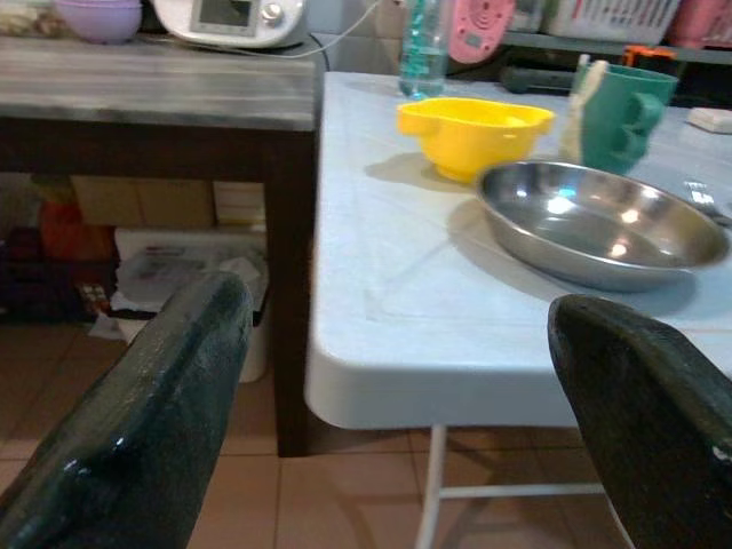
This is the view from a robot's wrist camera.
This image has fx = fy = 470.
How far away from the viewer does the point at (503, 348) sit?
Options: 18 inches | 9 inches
9 inches
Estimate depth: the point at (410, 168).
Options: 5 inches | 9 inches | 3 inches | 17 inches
17 inches
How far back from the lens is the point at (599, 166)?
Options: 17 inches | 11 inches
17 inches
